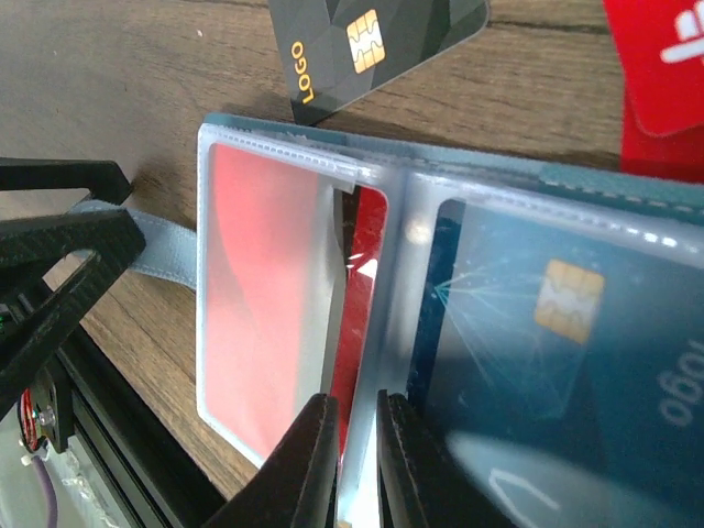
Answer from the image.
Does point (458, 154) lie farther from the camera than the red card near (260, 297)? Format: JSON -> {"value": false}
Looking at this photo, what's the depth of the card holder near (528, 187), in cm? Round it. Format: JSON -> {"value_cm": 7}
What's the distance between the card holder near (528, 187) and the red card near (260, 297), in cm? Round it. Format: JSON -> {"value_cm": 7}
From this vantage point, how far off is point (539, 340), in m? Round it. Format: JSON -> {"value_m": 0.07}
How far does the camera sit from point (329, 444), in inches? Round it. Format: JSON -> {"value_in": 3}
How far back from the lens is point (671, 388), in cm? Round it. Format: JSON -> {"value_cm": 6}
